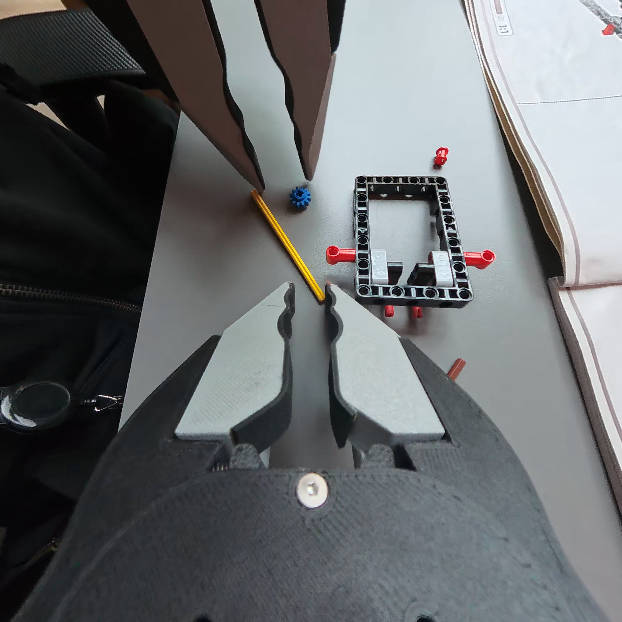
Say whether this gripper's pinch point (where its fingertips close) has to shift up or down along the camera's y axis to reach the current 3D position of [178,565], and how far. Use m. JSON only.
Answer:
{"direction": "down", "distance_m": 0.054}

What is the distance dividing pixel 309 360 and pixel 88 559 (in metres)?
0.113

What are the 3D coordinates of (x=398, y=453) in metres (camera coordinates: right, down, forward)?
(0.021, 0.034, 0.062)

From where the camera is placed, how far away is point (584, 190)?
150 mm

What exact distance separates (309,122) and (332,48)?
0.029m

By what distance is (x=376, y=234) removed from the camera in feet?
0.539

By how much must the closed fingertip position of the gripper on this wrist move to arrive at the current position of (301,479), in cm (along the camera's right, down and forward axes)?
(-0.1, 4.7, -10.1)

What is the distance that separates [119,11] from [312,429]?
19.0 cm

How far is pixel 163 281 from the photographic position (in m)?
0.166

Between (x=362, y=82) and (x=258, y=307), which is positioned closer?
(x=258, y=307)

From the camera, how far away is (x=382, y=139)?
0.587ft

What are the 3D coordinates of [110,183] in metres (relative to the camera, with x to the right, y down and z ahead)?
(-0.147, -0.094, 0.192)

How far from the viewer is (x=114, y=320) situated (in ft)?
0.646

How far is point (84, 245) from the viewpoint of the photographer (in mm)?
172

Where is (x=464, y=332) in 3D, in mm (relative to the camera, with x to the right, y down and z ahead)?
(87, 12, 148)

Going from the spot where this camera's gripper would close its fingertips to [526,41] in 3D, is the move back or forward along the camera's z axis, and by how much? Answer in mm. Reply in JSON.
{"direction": "forward", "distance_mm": 34}

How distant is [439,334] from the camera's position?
0.489 ft

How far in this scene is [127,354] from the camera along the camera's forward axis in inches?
7.57

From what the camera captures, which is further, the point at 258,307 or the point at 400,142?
the point at 400,142

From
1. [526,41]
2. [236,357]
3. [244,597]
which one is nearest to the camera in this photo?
[244,597]

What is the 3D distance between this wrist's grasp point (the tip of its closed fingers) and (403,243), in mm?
65

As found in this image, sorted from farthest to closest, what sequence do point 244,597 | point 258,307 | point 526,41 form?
point 526,41
point 258,307
point 244,597

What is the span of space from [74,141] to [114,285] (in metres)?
0.111

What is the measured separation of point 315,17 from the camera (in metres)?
0.101

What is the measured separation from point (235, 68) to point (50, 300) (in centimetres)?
21.0

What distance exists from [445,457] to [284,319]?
0.070 meters

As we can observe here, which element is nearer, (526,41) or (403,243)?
(403,243)
